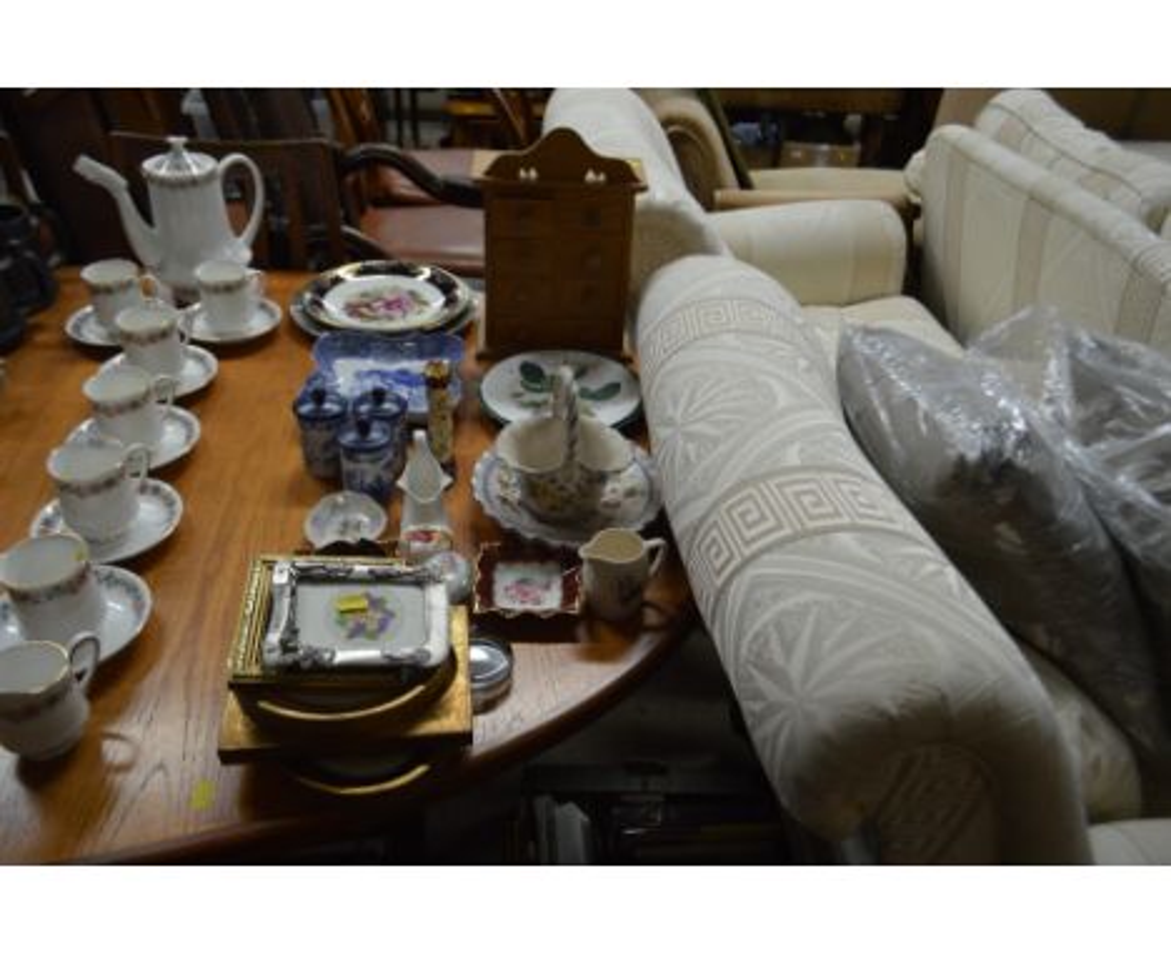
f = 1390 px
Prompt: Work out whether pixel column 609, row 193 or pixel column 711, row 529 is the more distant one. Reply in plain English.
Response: Pixel column 609, row 193 is the farther one.

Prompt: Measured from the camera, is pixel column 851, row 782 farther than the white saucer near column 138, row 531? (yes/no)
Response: no

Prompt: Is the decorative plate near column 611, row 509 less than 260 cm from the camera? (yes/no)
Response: yes

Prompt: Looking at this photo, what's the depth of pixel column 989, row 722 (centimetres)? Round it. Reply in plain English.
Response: Close to 108 cm.

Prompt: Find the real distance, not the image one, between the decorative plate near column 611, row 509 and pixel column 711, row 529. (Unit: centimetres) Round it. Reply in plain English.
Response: Close to 20 cm.

